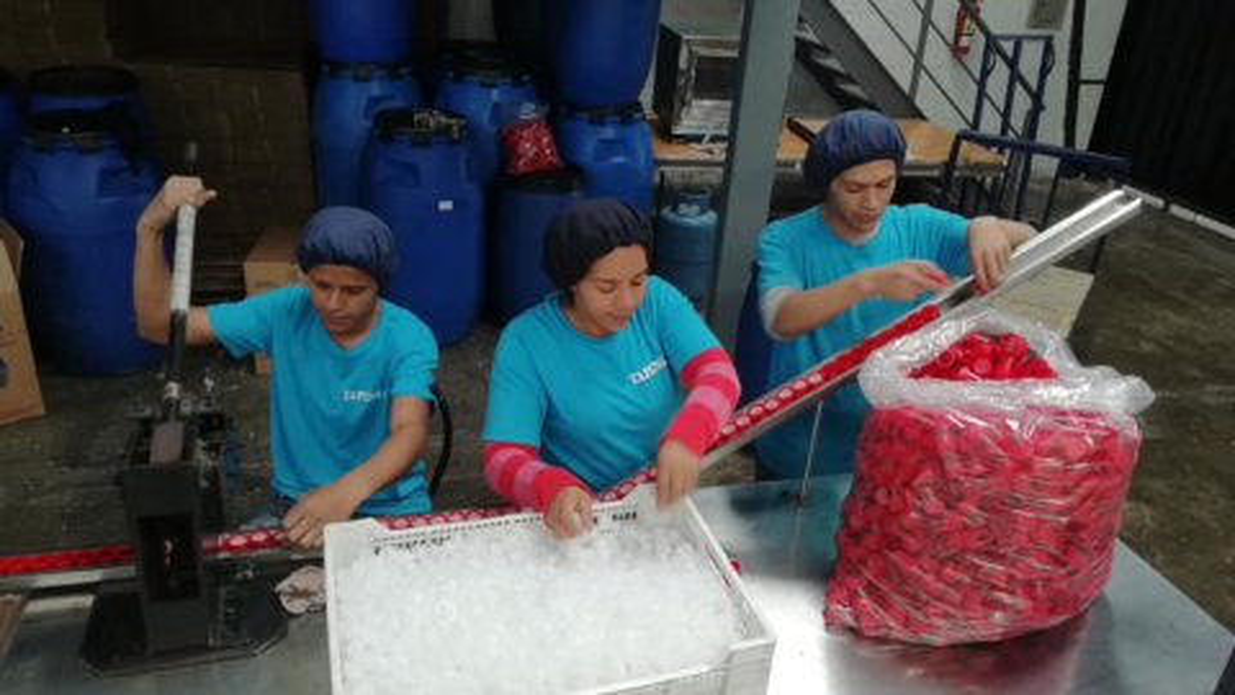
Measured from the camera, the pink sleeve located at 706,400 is 2.35 m away.
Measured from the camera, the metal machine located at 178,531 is 2.04 m away.
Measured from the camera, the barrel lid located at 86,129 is 4.53 m away.
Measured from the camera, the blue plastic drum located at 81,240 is 4.47 m away.
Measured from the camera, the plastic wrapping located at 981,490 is 2.08 m away.
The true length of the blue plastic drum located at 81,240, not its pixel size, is 0.93 m.
